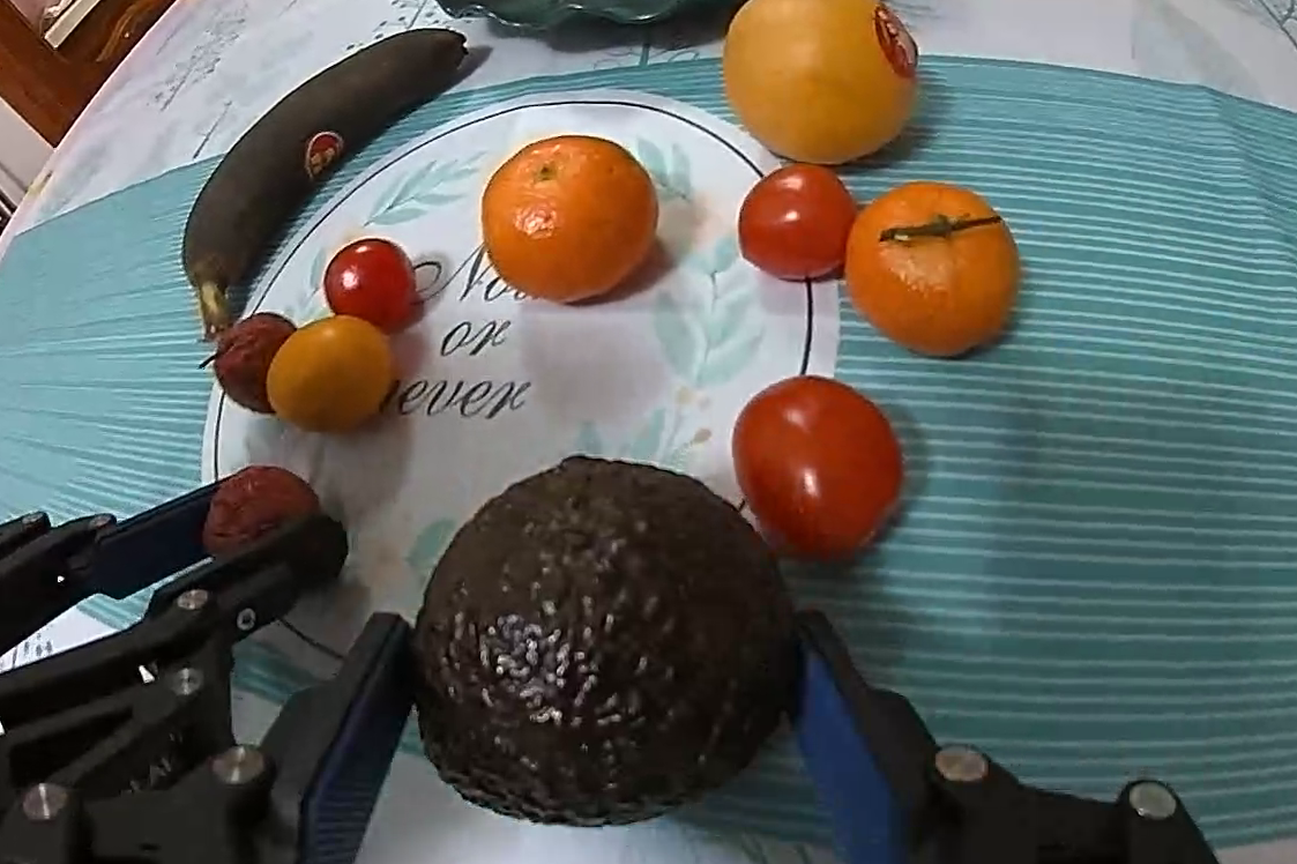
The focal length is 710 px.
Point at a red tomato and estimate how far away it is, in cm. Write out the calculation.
Position in the image: (817, 462)
Edge pixels: (777, 382), (861, 550)
Size in the image = sqrt((861 - 777)^2 + (550 - 382)^2) = 188 px
Actual size ≈ 3.6 cm
Depth = focal length * actual size / size in the image = 710 * 3.6 / 188 = 13.6 cm
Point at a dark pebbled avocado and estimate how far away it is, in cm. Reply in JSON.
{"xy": [603, 639], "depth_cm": 9.1}
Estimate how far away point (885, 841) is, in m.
0.066
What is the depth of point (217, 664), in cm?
11.5
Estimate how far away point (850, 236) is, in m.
0.145
